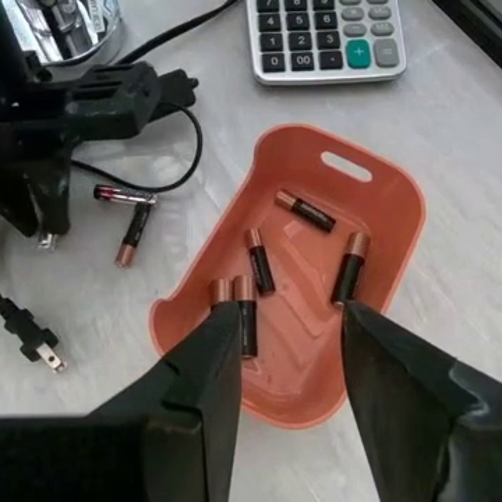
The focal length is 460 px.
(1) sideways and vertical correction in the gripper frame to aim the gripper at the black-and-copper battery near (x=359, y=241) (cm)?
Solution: 5.3 cm to the right, 4.1 cm down
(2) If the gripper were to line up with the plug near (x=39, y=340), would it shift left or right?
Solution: Left
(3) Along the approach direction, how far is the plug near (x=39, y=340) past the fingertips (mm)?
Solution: Approximately 129 mm
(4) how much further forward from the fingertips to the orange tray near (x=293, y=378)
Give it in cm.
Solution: Approximately 12.9 cm
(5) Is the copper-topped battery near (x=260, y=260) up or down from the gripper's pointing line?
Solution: Down
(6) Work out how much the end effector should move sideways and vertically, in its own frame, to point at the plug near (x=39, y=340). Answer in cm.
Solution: 13.6 cm to the left, 8.4 cm down
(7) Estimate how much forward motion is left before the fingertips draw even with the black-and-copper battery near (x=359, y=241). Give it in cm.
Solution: Approximately 17.8 cm
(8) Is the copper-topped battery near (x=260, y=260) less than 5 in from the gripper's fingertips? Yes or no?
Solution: No
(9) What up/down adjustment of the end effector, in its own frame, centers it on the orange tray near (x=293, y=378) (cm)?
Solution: 10.9 cm down
